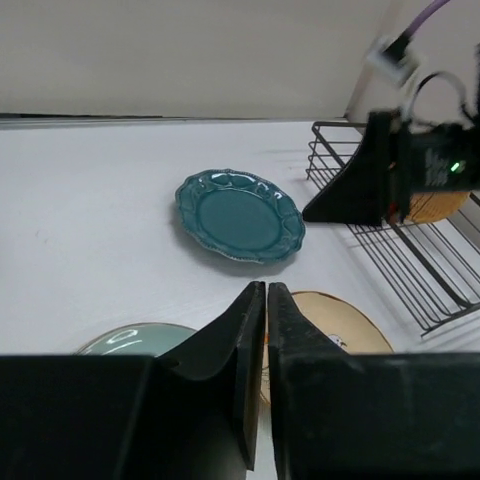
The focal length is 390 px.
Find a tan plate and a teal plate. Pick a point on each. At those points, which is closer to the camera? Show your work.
Tan plate: at (336, 319), depth ≈ 52.6 cm
Teal plate: at (239, 215), depth ≈ 61.5 cm
Comparison: 52.6 < 61.5
Closer: tan plate
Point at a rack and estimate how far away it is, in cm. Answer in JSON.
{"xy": [459, 265], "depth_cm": 74.7}
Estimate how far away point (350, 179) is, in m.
0.34
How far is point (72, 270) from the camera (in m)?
0.46
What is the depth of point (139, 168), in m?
0.62
